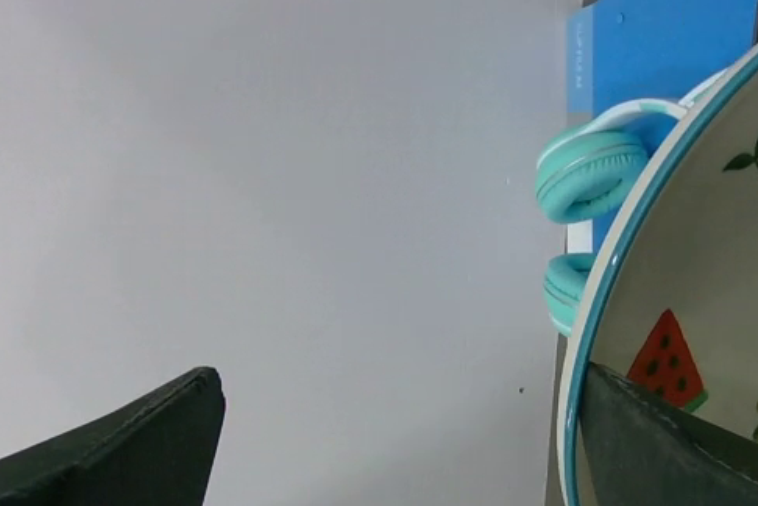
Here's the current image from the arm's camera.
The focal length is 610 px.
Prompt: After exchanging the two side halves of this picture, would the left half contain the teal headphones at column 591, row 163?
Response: yes

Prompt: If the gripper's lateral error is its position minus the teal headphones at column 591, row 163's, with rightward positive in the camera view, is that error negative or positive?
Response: negative

